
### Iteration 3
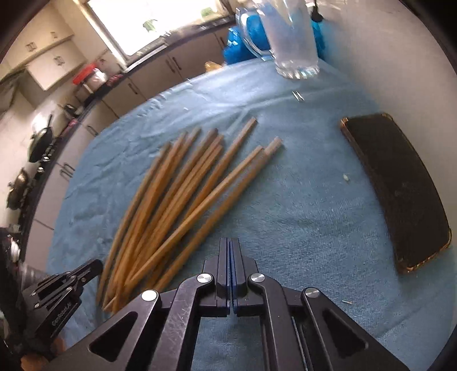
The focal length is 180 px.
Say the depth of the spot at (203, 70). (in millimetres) 1079 millimeters
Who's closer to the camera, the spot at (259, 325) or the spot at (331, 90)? the spot at (259, 325)
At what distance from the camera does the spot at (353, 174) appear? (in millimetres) 150 millimeters
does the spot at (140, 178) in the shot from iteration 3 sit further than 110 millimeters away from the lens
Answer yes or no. yes

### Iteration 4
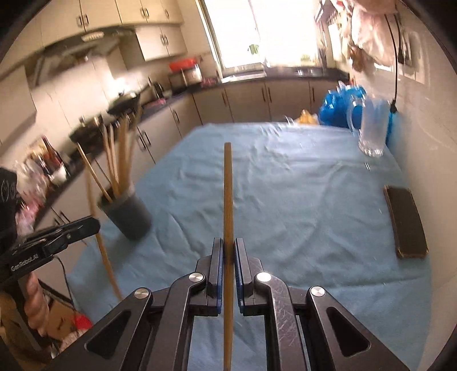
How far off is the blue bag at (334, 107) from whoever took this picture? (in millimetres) 570 millimeters
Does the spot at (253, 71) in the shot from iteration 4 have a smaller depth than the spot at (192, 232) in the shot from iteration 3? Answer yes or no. no
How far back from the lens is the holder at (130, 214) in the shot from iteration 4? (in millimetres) 281 millimeters
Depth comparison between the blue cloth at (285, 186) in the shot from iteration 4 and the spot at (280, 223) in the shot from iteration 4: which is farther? the blue cloth at (285, 186) in the shot from iteration 4
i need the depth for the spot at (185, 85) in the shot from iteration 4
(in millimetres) 1411 millimeters
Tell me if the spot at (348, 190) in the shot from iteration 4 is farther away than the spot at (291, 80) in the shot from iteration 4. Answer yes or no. no
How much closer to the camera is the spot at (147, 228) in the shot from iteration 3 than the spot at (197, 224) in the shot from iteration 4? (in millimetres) 102 millimeters
